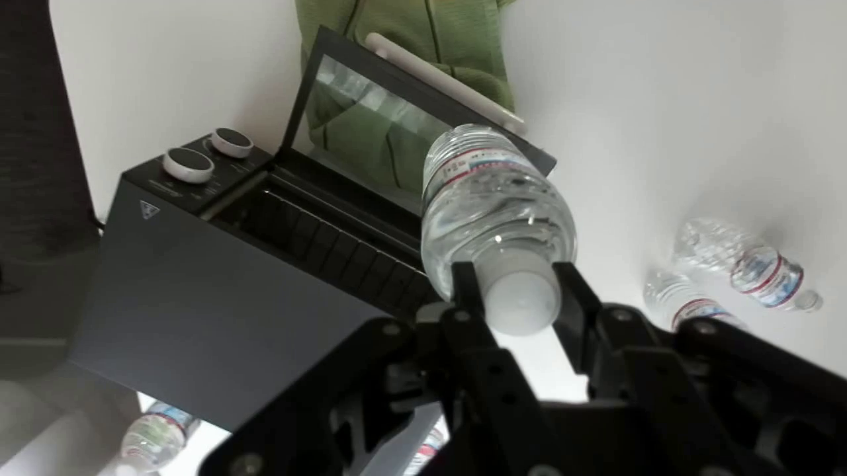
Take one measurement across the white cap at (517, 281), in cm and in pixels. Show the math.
Actual span ≈ 2.9 cm
Edge pixels: (511, 248), (529, 334)
Apparent span = √((529 − 511)² + (334 − 248)²) = 88 px
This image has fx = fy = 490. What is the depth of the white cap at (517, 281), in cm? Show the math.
Depth = focal length × actual span ÷ apparent span = 490 × 2.9 ÷ 88 = 16.1 cm
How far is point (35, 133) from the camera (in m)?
0.954
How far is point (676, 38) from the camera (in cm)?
55.2
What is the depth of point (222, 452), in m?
0.082
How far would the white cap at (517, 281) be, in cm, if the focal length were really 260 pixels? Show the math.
Depth = focal length × actual span ÷ apparent span = 260 × 2.9 ÷ 88 = 8.6 cm
